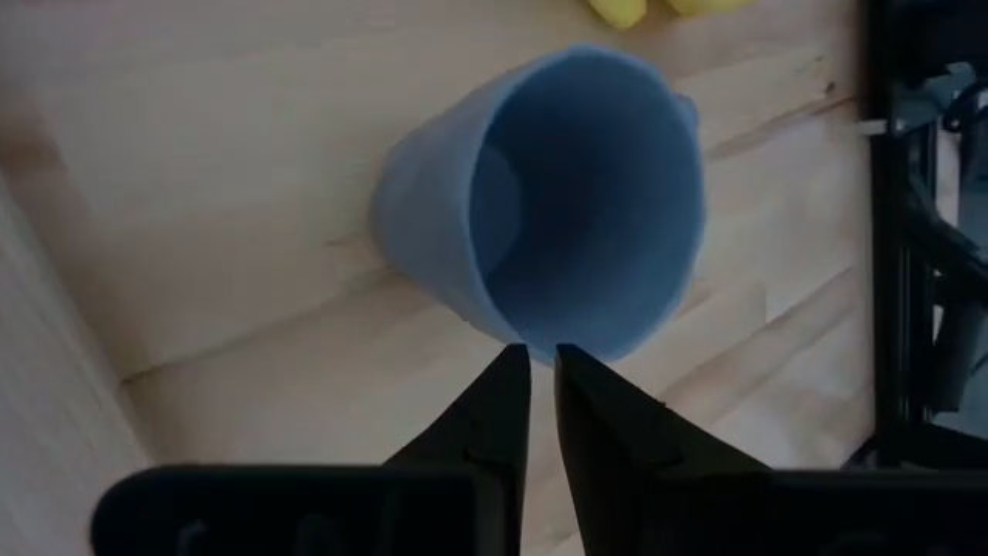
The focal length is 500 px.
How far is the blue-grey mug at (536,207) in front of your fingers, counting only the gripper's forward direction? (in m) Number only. 0.123
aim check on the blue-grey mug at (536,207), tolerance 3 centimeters Yes.
